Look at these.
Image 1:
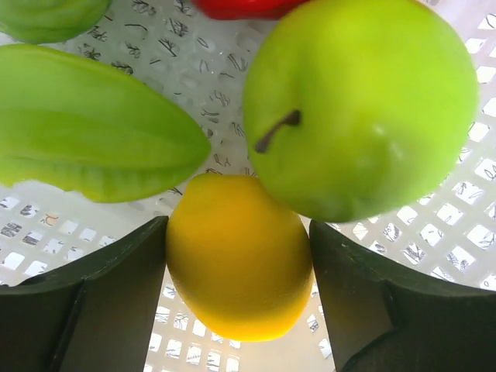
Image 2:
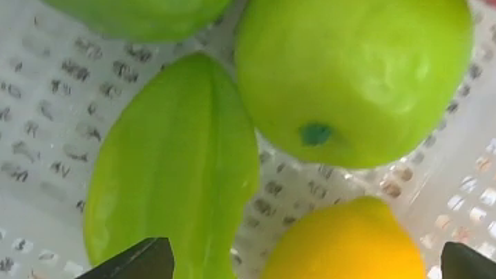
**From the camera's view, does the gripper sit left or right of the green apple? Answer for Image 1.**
Left

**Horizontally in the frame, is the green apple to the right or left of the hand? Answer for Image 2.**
Right

